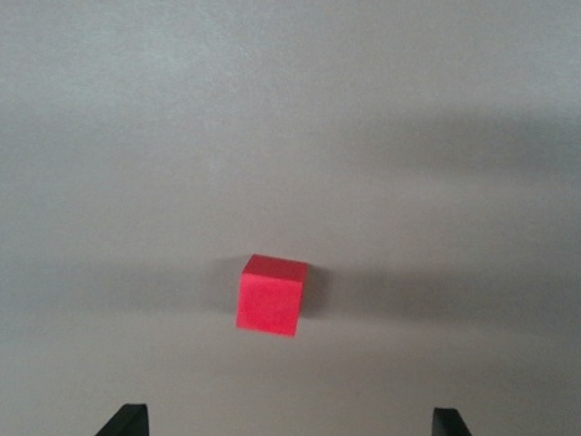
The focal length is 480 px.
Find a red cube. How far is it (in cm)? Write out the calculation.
Pixel: (272, 281)
Endpoints: (264, 330), (276, 258)
Size in the image = sqrt((276 - 264)^2 + (330 - 258)^2) = 73 px
Actual size: about 4.1 cm
Depth = focal length * actual size / size in the image = 480 * 4.1 / 73 = 27.0 cm
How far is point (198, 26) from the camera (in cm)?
24.1
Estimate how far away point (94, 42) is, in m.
0.246
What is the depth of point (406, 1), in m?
0.230
